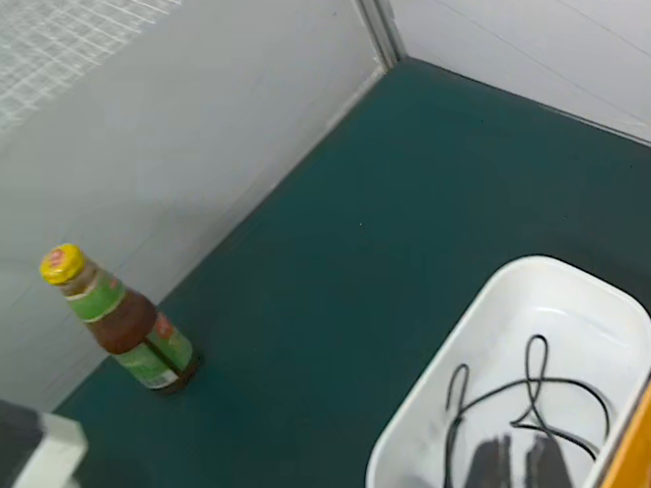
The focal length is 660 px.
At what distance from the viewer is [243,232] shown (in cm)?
89.4

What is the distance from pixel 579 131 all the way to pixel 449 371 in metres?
0.332

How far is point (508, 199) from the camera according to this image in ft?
2.454

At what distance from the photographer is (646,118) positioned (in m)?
0.692

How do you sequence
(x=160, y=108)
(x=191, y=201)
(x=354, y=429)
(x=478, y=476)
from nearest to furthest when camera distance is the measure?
(x=478, y=476) < (x=354, y=429) < (x=160, y=108) < (x=191, y=201)

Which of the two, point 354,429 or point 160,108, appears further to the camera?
point 160,108

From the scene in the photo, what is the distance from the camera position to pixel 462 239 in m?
0.745

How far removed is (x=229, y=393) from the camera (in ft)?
2.497

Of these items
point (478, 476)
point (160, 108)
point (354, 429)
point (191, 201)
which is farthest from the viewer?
point (191, 201)

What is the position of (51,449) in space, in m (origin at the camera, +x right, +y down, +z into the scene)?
(-0.122, 0.086, 0.397)

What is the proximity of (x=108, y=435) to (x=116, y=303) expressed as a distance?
0.158 meters

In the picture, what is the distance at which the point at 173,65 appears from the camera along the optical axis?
804 mm

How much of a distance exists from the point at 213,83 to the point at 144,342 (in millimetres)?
285

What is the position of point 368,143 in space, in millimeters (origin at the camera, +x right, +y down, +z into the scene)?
(62, -127, 902)

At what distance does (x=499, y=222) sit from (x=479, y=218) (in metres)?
0.025

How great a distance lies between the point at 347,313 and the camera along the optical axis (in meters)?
0.755

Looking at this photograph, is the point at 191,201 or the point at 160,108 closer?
the point at 160,108

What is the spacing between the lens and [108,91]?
0.771 m

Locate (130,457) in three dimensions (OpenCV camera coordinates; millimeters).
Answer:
(-169, 182, 770)

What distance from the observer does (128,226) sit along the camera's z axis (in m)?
0.853

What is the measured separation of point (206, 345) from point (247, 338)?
45 millimetres

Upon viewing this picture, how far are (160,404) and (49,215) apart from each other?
8.42 inches

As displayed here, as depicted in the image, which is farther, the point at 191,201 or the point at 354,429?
the point at 191,201
